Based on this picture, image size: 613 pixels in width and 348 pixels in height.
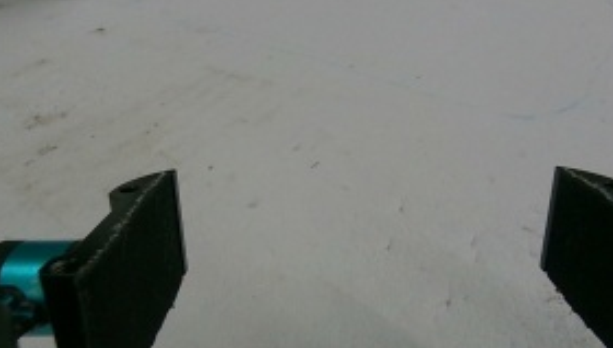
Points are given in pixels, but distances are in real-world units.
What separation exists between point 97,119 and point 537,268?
8.26 inches

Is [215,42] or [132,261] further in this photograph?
[215,42]

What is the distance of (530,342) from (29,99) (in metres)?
0.268

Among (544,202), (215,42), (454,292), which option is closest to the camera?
(454,292)

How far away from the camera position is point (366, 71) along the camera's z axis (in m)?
0.259

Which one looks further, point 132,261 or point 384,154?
point 384,154

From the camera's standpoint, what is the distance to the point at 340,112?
0.753 feet

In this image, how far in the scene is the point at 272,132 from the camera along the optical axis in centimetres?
22.2

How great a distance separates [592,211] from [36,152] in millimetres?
226

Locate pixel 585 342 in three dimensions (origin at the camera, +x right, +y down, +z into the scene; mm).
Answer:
(78, 47, 132)

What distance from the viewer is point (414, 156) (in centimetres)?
20.0

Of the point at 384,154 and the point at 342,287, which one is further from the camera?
the point at 384,154

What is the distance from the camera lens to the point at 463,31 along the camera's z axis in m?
0.288

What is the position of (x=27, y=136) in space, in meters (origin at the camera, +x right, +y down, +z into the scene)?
(-0.137, -0.018, 0.234)

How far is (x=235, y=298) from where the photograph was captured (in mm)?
152

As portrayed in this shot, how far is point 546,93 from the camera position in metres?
0.231

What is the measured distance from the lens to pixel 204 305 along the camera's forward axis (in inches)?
5.96

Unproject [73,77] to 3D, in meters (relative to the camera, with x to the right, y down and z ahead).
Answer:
(-0.137, -0.057, 0.280)

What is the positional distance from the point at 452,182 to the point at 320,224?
0.181 feet

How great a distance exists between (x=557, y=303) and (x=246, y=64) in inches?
7.91

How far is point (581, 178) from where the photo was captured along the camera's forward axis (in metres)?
0.088

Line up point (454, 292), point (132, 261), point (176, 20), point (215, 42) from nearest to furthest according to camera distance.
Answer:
point (132, 261) → point (454, 292) → point (215, 42) → point (176, 20)

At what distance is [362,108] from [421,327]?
12.0 cm
